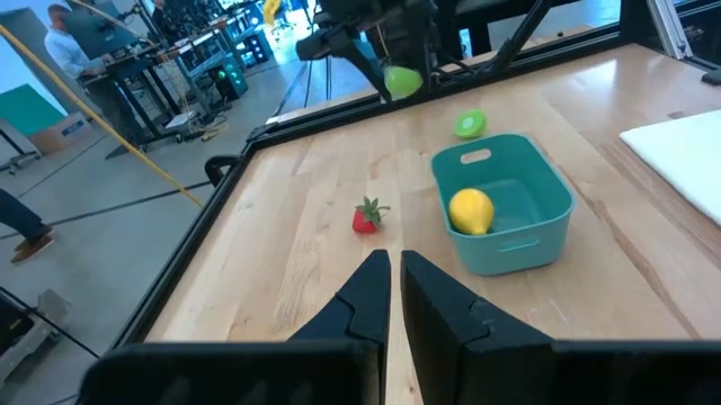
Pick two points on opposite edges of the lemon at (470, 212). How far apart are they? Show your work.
True span ≈ 4.1 cm
Edge pixels: (448, 212), (492, 212)
Apparent span = 492 − 448 = 44 px
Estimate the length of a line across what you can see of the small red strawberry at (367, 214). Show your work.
True span ≈ 4.4 cm
Edge pixels: (358, 232), (377, 199)
Apparent span = √((377 − 358)² + (232 − 199)²) = 38 px
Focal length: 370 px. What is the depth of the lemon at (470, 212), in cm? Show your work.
Depth = focal length × true span ÷ apparent span = 370 × 4.1 ÷ 44 = 34.5 cm
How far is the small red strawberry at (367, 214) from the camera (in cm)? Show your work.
Depth = focal length × true span ÷ apparent span = 370 × 4.4 ÷ 38 = 42.8 cm
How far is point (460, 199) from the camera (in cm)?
35.9
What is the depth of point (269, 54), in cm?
550.2
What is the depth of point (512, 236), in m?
0.286
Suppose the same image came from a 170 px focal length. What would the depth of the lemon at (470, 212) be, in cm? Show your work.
Depth = focal length × true span ÷ apparent span = 170 × 4.1 ÷ 44 = 15.8 cm
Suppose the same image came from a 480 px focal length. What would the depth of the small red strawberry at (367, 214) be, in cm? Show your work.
Depth = focal length × true span ÷ apparent span = 480 × 4.4 ÷ 38 = 55.6 cm
